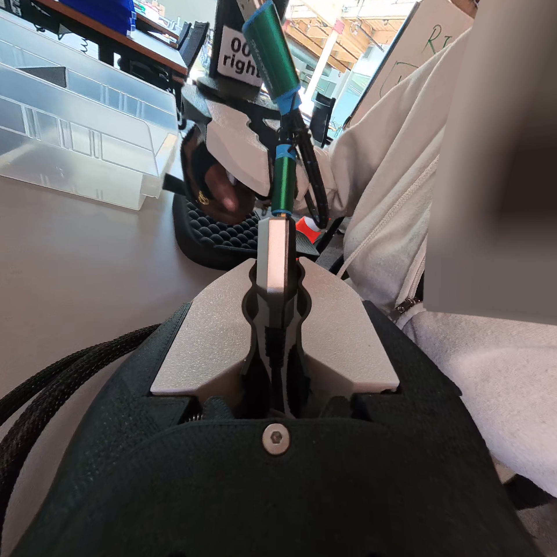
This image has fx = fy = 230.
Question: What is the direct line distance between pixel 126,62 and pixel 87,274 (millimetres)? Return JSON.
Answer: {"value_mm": 2426}

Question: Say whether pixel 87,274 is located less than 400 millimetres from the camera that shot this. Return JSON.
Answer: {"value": true}

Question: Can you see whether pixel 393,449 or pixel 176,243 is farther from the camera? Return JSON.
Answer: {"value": "pixel 176,243"}

